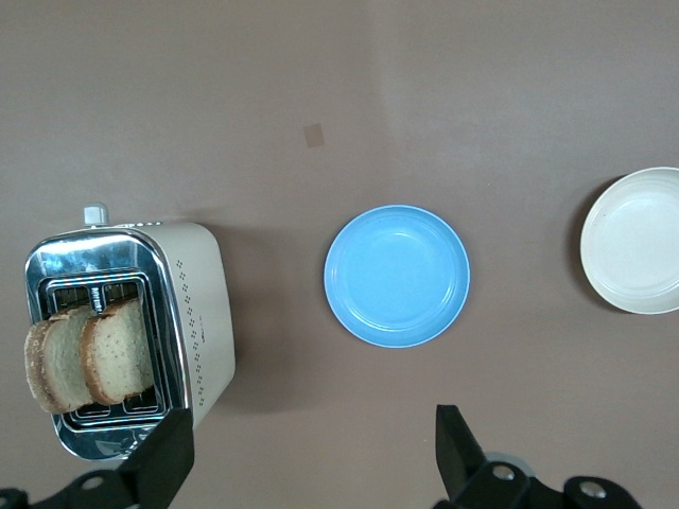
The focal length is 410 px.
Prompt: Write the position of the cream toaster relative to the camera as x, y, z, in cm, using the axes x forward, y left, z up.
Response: (46.9, 16.7, -5.6)

